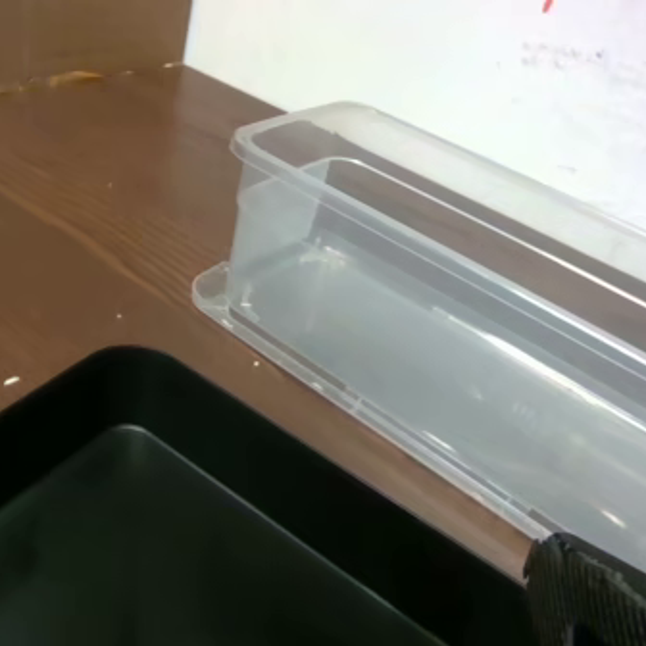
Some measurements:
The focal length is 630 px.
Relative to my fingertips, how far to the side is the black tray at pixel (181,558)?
Looks like 0.021 m left.
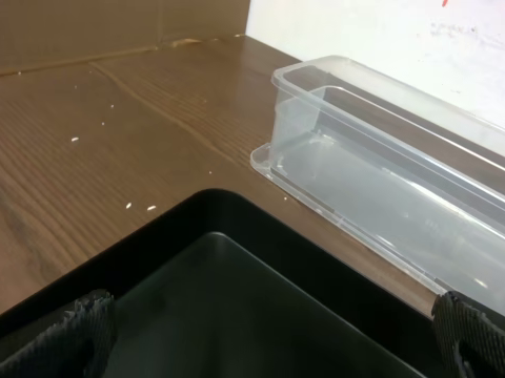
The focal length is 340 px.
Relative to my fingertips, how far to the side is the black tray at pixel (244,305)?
Looks like 0.021 m left.
